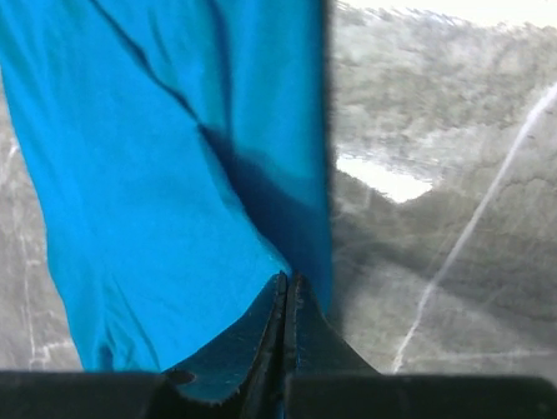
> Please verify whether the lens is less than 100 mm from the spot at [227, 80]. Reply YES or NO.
NO.
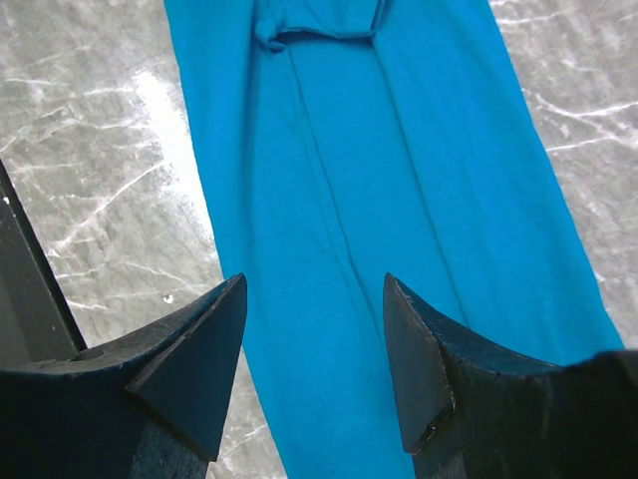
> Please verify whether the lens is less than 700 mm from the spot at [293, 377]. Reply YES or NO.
YES.
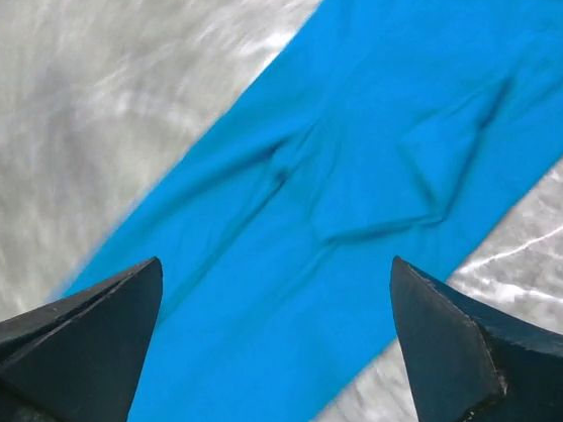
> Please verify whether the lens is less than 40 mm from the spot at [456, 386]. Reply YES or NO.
NO.
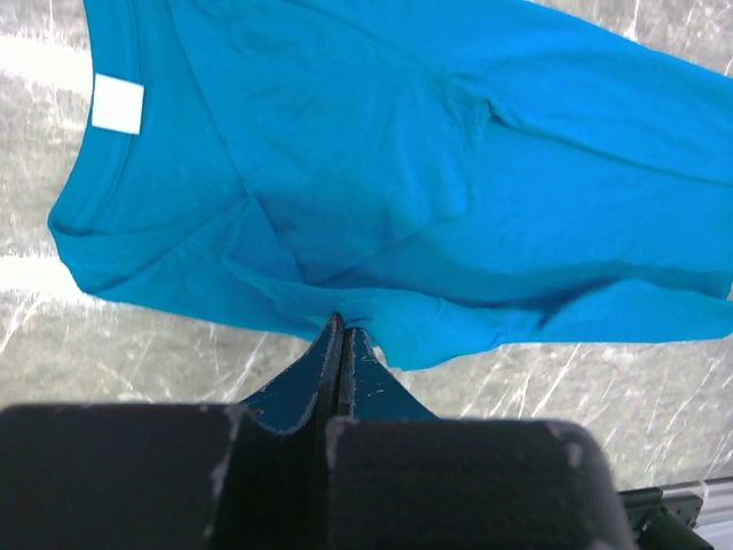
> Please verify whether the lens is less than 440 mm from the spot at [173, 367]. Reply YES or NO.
YES.
